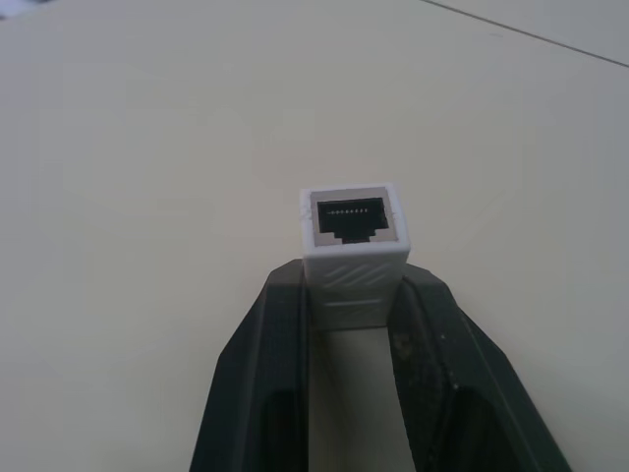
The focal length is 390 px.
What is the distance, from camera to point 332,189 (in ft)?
0.270

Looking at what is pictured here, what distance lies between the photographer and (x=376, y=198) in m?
0.080

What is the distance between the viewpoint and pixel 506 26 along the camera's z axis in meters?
0.192

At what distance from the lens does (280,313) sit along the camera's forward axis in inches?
2.76

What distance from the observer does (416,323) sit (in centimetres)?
7.0

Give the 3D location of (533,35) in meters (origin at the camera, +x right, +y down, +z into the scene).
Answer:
(0.107, -0.099, 0.186)

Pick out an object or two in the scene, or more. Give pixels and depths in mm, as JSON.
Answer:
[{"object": "white coupler", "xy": [353, 242], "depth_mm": 75}]

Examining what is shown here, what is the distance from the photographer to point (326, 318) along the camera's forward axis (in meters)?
0.089

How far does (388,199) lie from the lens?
8.0 centimetres

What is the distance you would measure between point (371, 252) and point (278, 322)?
0.070 feet

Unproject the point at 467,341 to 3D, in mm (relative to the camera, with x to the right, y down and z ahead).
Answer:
(25, 17, 63)

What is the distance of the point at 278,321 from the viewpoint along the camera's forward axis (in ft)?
0.224

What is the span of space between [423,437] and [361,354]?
27 millimetres
